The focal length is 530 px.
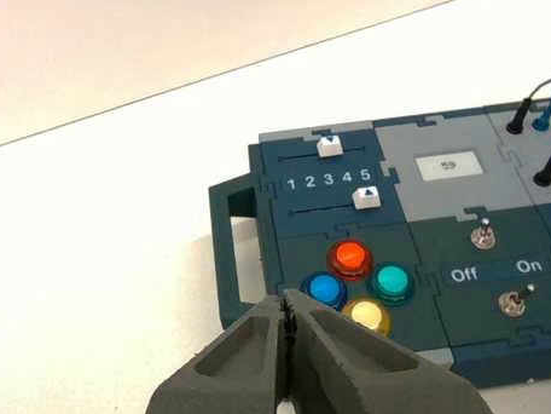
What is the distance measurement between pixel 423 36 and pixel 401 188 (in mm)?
305

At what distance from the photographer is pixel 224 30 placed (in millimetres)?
594

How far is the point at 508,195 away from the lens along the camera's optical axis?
415mm

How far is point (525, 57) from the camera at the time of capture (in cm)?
61.4

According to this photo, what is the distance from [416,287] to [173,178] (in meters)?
0.279

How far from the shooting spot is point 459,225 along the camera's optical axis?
39.8 centimetres

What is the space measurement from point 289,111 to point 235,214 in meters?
0.193

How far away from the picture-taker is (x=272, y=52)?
2.116ft

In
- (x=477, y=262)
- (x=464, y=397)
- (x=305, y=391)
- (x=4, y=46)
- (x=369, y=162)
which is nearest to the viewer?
(x=464, y=397)

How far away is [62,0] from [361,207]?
0.349 metres

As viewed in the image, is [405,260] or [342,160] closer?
[405,260]

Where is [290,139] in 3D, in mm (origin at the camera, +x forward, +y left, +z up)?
(453, -12, 57)

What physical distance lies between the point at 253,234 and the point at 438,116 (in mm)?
191

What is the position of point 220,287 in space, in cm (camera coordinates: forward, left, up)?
(37.1, 3.9, -5.7)

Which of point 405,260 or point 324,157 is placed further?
point 324,157

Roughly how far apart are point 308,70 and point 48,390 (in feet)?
1.428

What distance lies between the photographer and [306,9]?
61.9 centimetres

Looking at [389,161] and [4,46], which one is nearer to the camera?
[389,161]

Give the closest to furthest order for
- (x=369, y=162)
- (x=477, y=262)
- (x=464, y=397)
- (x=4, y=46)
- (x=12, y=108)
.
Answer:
(x=464, y=397)
(x=477, y=262)
(x=369, y=162)
(x=4, y=46)
(x=12, y=108)

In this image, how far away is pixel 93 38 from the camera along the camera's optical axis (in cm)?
53.6

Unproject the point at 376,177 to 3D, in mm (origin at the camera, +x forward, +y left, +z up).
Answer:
(428, -81, 24)

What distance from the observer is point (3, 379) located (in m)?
0.418

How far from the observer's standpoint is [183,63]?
0.603 m
